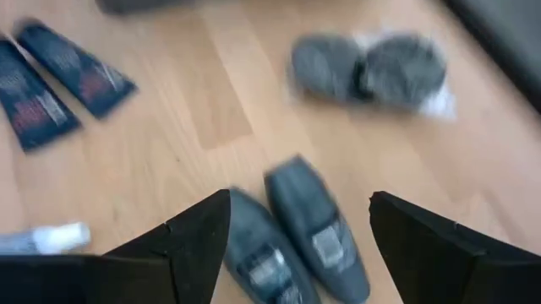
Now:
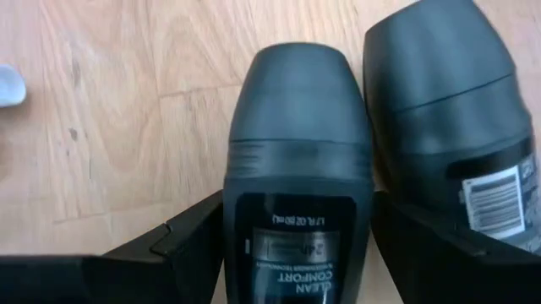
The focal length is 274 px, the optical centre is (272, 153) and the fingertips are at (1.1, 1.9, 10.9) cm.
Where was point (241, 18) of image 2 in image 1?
[204, 170]
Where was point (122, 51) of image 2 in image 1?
[141, 201]
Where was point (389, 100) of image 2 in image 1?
[277, 205]
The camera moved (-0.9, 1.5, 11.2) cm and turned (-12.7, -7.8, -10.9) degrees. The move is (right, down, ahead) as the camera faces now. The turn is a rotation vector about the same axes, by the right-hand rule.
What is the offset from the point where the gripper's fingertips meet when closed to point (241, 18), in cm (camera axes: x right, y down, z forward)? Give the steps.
Same point in image 1: (204, 170)
Lens distortion: small
With the camera's turn undone = (204, 170) rotated by (12.7, 7.8, 10.9) degrees = (246, 100)
Disparity in y = 100 - 18 = 82 px
Pixels from centre = 100 - 153 = -53 px
Depth = (focal length * move down - pixels from centre * move ahead) / disparity = (274 * 1.5 - (-53) * 11.2) / 82 = (411 - (-593.6)) / 82 = 1004.6 / 82 = 12.3 cm
Right of the camera = (x - centre x) * depth / focal length = (241 - 272) * 12.3 / 274 = -1.4 cm
Down from the camera = (y - centre y) * depth / focal length = (18 - 153) * 12.3 / 274 = -6.1 cm
From the fingertips = (right, down, depth) - fingertips = (-1.4, -6.1, 12.3) - (1.1, 1.9, 10.9) = (-2.5, -8.0, 1.4) cm
Would closing now pinch that exact spot? no
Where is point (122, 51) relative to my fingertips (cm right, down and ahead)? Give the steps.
Same point in image 1: (141, 201)
Lens distortion: small
With the camera's turn undone = (141, 201) rotated by (12.7, 7.8, 10.9) degrees = (184, 118)
Disparity in y = 118 - 51 = 67 px
Pixels from centre = 118 - 153 = -35 px
Depth = (focal length * move down - pixels from centre * move ahead) / disparity = (274 * 1.5 - (-35) * 11.2) / 67 = (411 - (-392)) / 67 = 803 / 67 = 12.0 cm
Right of the camera = (x - centre x) * depth / focal length = (122 - 272) * 12.0 / 274 = -6.6 cm
Down from the camera = (y - centre y) * depth / focal length = (51 - 153) * 12.0 / 274 = -4.5 cm
From the fingertips = (right, down, depth) - fingertips = (-6.6, -4.5, 12.0) - (1.1, 1.9, 10.9) = (-7.7, -6.4, 1.1) cm
Would closing now pinch that exact spot? no
